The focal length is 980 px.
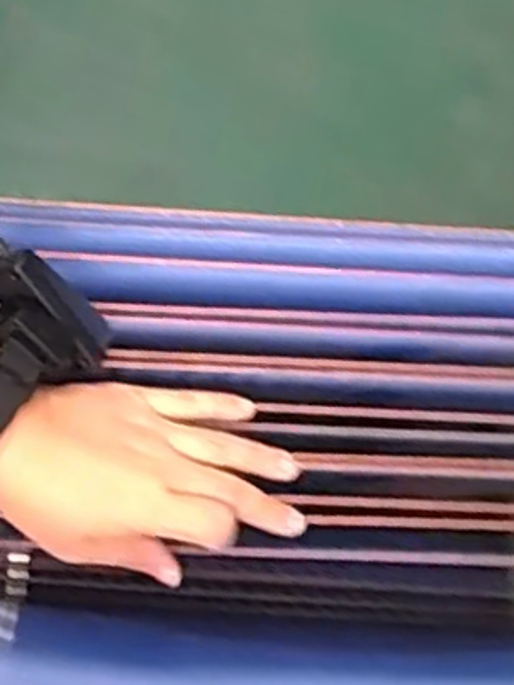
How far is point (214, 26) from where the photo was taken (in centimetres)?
145.4

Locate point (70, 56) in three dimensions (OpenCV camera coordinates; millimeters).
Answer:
(-276, -423, 1392)

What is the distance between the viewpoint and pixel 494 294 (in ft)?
1.916

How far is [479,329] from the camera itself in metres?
0.579

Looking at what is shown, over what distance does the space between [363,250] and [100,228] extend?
151 millimetres

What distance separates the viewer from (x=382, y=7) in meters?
1.489

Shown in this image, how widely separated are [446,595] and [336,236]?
51.2 centimetres

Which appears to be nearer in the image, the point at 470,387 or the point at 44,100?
the point at 470,387

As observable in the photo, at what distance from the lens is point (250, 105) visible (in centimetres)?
144.8

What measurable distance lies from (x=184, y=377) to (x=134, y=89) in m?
0.977

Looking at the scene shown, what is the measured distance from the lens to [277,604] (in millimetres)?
948

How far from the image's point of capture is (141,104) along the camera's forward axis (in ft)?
4.640

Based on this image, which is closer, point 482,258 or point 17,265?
point 17,265

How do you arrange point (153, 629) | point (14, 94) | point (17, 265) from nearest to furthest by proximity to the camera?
point (17, 265), point (153, 629), point (14, 94)

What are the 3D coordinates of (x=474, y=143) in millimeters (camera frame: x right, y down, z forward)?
(320, -295, 1449)

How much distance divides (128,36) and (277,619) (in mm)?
883

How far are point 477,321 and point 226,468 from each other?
6.86 inches

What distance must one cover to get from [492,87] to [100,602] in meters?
0.971

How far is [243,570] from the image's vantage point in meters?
0.958

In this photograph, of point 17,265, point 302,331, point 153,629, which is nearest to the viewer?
point 17,265

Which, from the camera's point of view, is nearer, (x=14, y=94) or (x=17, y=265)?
(x=17, y=265)

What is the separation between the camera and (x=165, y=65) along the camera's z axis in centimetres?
143.3

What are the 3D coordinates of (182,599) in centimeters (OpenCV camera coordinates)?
(-7.1, 23.2, 94.8)
